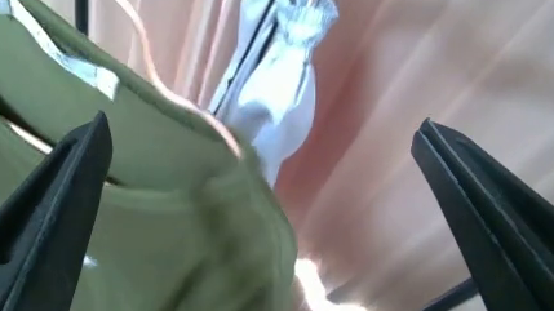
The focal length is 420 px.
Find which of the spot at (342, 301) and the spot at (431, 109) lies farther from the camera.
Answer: spot at (342, 301)
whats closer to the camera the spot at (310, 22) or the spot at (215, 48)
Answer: spot at (310, 22)
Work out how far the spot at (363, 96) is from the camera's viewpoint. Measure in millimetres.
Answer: 731
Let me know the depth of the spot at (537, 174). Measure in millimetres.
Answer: 673
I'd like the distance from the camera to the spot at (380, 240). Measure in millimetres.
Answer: 955
